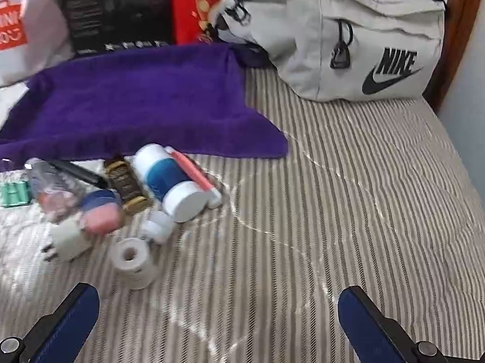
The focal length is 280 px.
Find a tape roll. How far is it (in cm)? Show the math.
Pixel: (131, 256)
Endpoints: (122, 240), (145, 286)
Size in the image = sqrt((145 - 122)**2 + (286 - 240)**2) = 51 px
Physical size ~ 3.9 cm
Depth = focal length * physical size / size in the image = 280 * 3.9 / 51 = 21.4 cm
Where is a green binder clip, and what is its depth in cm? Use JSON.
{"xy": [14, 190], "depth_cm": 25.6}
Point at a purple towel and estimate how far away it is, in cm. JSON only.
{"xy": [105, 106], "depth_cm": 35.0}
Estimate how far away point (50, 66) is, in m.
0.436
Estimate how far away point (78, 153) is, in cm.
28.4
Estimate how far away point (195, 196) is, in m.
0.234
